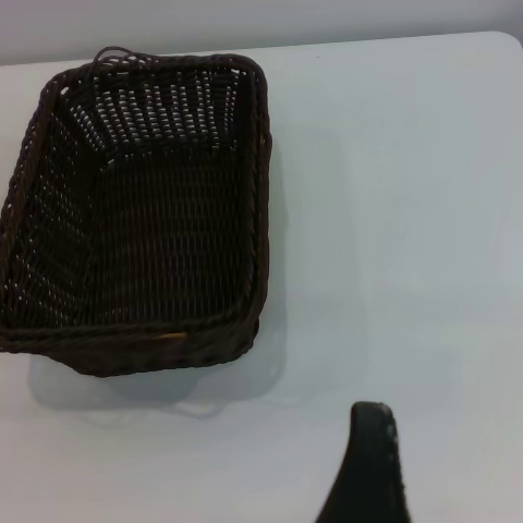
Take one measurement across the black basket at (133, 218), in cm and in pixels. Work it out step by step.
Real size ≈ 21.6 cm
Opposite edges: (3, 205), (269, 222)
Apparent size = sqrt((269 - 3)^2 + (222 - 205)^2) = 267 px
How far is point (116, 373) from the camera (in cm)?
55.6
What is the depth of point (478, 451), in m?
0.523
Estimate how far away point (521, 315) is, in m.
0.589
